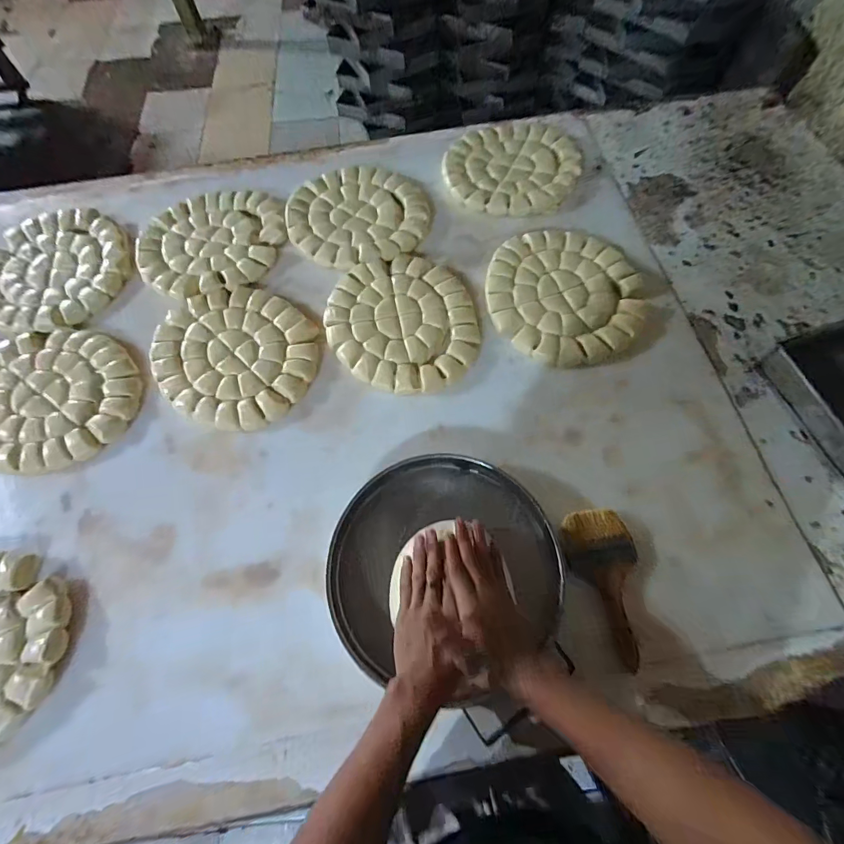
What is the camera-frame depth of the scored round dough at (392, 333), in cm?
75.3
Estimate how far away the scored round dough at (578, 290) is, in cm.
76.3
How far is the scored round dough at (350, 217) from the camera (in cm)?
85.2
